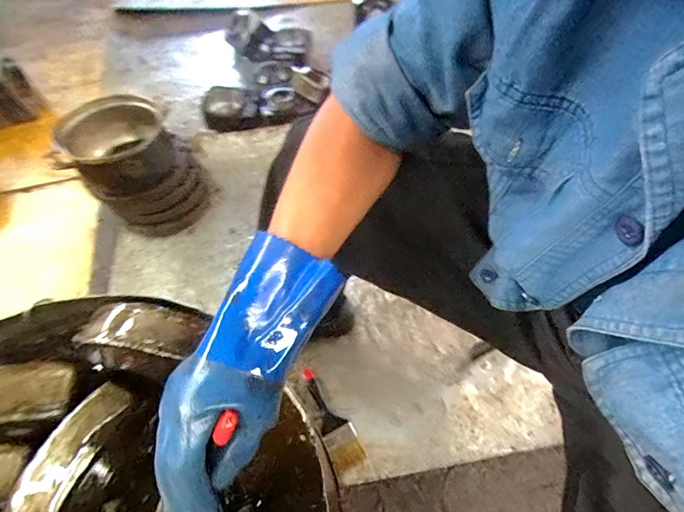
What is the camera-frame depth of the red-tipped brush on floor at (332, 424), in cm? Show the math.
Edges: (306, 368), (353, 468)
True span parallel to the image plane ≈ 21.6 cm
Apparent span = √((353 − 306)² + (468 − 368)²) = 110 px
Focal length ≈ 380 px
Depth = focal length × true span / apparent span = 380 × 21.6 / 110 = 74.6 cm
